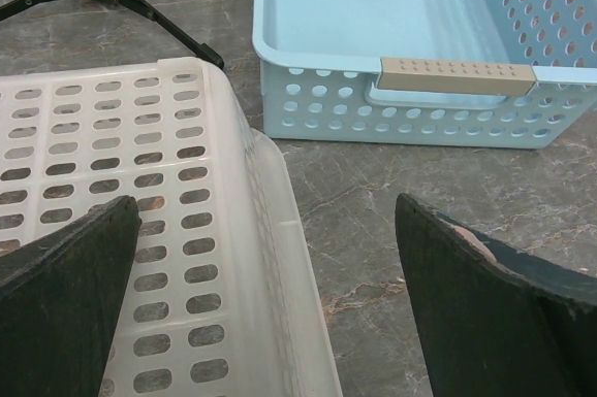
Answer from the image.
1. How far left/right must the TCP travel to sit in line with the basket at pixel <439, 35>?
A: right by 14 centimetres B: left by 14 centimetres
A
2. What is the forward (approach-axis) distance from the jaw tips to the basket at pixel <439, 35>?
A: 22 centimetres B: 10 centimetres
A
